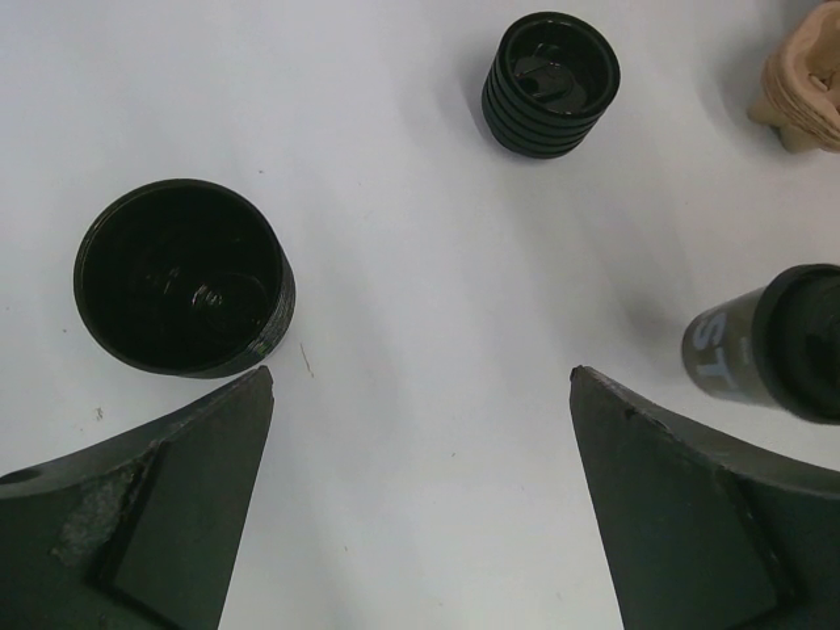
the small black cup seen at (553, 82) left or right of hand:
right
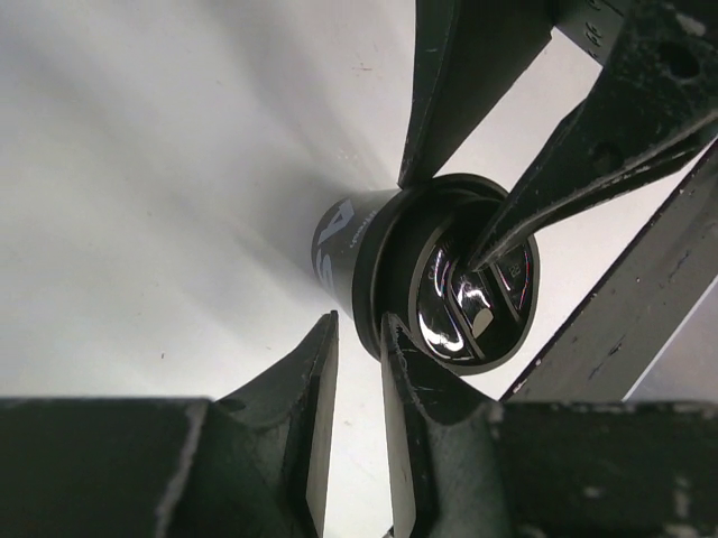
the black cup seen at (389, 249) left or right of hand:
right
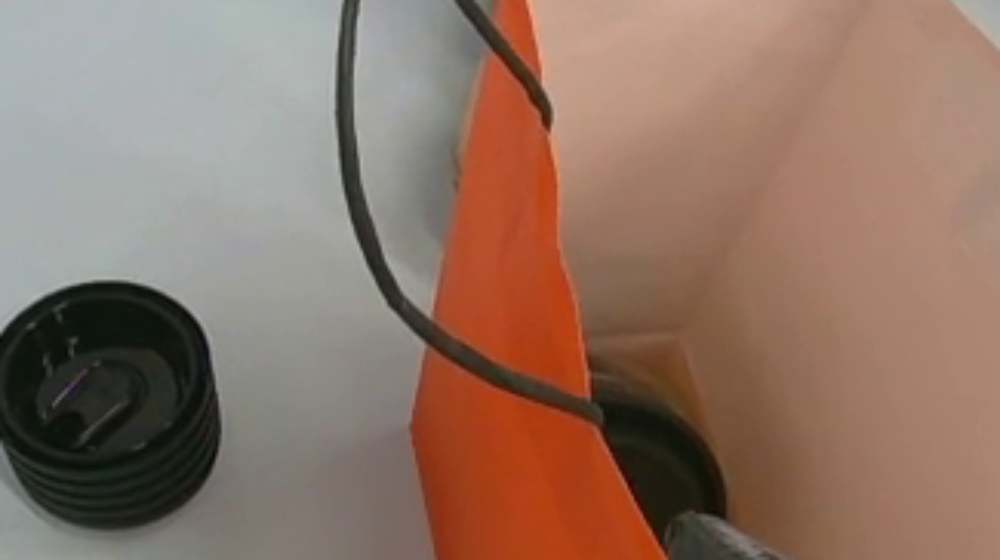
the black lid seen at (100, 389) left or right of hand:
left
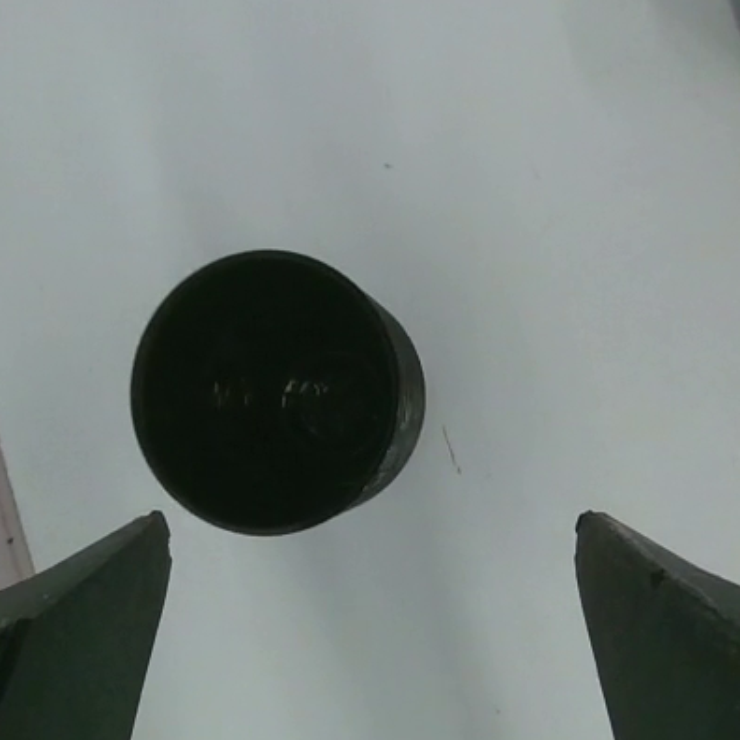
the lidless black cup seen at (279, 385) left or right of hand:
left
